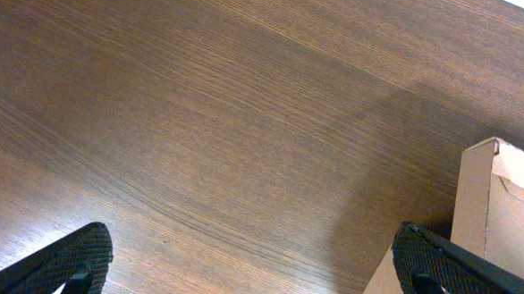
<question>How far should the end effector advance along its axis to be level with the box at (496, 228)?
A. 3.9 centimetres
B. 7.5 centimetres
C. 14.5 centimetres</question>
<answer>C</answer>
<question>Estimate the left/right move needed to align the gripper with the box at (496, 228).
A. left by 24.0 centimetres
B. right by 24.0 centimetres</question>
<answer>B</answer>
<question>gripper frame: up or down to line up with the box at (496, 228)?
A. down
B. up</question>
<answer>A</answer>
